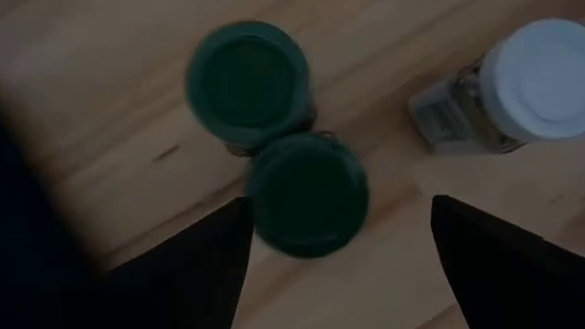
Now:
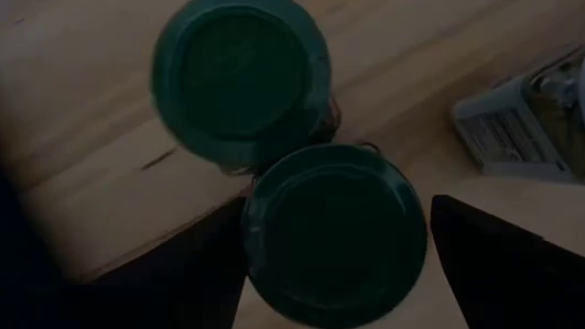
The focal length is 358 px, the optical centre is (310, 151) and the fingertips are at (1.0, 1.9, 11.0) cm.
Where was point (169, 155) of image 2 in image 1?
[177, 148]
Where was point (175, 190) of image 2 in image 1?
[184, 177]
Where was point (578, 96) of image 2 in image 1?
[480, 93]
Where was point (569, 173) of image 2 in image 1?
[483, 146]
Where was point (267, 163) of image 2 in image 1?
[264, 145]
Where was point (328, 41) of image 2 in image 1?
[308, 53]
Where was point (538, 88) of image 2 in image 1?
[457, 86]
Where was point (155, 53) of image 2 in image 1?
[188, 70]
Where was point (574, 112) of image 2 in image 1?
[479, 103]
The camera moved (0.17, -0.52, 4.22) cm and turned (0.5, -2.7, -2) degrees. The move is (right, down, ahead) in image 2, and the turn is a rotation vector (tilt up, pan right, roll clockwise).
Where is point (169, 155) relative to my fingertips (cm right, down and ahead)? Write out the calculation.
In image 1: (177, 148)
Lens distortion: small
With the camera's turn undone = (177, 148) rotated by (-0.5, 2.7, 2) degrees = (196, 147)
Shift in x = 196 - 169 = 27 px
Pixels from centre = 196 - 310 = -114 px
Depth = (focal length · move right - pixels from centre · move ahead) / shift = (358 · 0.17 - (-114) · 4.22) / 27 = (60.86 - (-481.08)) / 27 = 541.94 / 27 = 20.1 cm
Right of the camera = (x - centre x) · depth / focal length = (169 - 310) · 20.1 / 358 = -7.9 cm
Down from the camera = (y - centre y) · depth / focal length = (155 - 151) · 20.1 / 358 = 0.2 cm
From the fingertips = (right, down, depth) - fingertips = (-7.9, 0.2, 20.1) - (1.0, 1.9, 11.0) = (-8.9, -1.7, 9.1) cm
Between the fingers? no
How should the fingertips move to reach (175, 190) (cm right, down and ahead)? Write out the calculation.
In image 1: (184, 177)
Lens distortion: small
With the camera's turn undone = (184, 177) rotated by (-0.5, 2.7, 2) degrees = (202, 176)
Shift in x = 202 - 175 = 27 px
Pixels from centre = 202 - 310 = -108 px
Depth = (focal length · move right - pixels from centre · move ahead) / shift = (358 · 0.17 - (-108) · 4.22) / 27 = (60.86 - (-455.76)) / 27 = 516.62 / 27 = 19.1 cm
Right of the camera = (x - centre x) · depth / focal length = (175 - 310) · 19.1 / 358 = -7.2 cm
Down from the camera = (y - centre y) · depth / focal length = (190 - 151) · 19.1 / 358 = 2.1 cm
From the fingertips = (right, down, depth) - fingertips = (-7.2, 2.1, 19.1) - (1.0, 1.9, 11.0) = (-8.2, 0.2, 8.1) cm
Between the fingers? no
